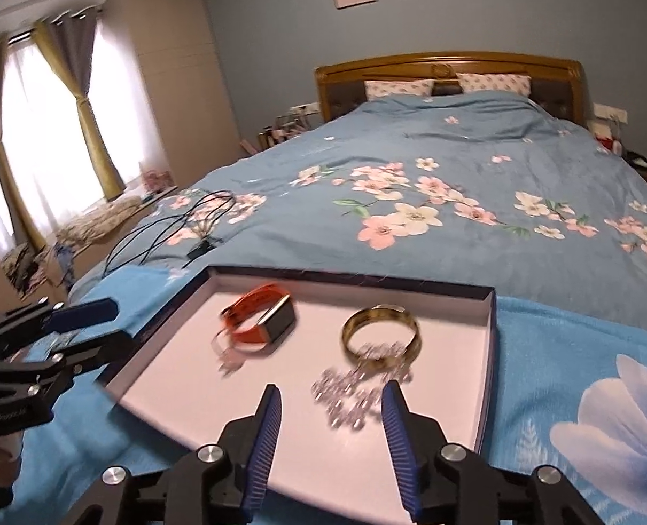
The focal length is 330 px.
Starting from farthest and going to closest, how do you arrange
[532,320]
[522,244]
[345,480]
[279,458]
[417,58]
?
[417,58], [522,244], [532,320], [279,458], [345,480]

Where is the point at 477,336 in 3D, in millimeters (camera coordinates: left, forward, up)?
(-120, 229, -54)

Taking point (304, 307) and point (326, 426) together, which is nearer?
point (326, 426)

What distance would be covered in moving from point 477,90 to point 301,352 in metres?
1.910

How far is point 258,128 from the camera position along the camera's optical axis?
9.001 feet

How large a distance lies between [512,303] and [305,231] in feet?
1.257

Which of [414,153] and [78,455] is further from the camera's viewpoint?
[414,153]

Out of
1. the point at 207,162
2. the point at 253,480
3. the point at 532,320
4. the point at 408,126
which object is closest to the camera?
the point at 253,480

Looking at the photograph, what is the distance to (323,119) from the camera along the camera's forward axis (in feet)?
7.718

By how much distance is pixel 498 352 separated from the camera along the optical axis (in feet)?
0.683

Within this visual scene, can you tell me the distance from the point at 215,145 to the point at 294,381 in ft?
9.234

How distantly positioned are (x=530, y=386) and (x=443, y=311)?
0.312 feet

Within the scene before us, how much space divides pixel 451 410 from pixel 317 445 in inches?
3.51

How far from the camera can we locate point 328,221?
56.0 centimetres

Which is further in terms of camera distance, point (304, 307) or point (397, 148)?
point (397, 148)

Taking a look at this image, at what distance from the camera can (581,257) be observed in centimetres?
40.6

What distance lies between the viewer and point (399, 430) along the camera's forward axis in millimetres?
87

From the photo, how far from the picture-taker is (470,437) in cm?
16.1

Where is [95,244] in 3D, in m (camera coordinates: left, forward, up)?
(1.508, 1.802, 0.182)

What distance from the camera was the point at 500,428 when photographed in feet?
0.527

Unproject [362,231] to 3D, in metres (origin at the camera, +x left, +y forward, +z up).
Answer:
(-0.062, 0.524, 0.051)

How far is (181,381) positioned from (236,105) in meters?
2.977

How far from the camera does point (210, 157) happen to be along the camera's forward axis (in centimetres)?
261.7
